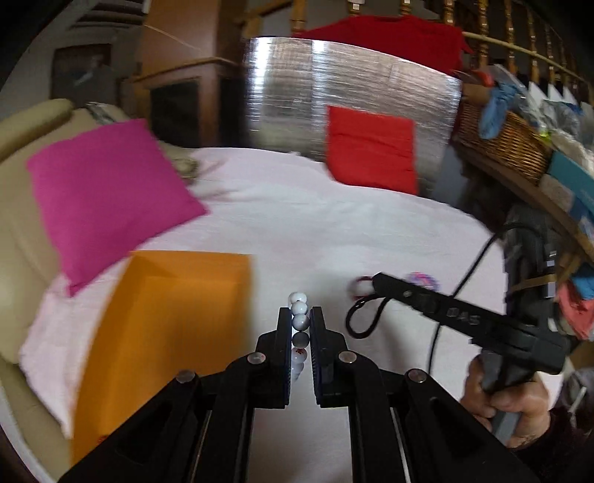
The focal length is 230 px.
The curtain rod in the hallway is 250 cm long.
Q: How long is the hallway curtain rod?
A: 250 cm
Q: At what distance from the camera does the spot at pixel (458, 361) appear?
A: 9.8 in
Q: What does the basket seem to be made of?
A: It seems to be made of woven wicker.
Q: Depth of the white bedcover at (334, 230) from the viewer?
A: 19.2 in
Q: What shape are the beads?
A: They are round.
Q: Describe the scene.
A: A black gripper holds a short string of pale, round beads above a surface covered with a pale cloth. An orange box, a pink cushion and a red cushion are around it, with a shiny silver panel behind. On the right, a hand grips a black handheld device, near a cluttered shelf with a wicker basket.
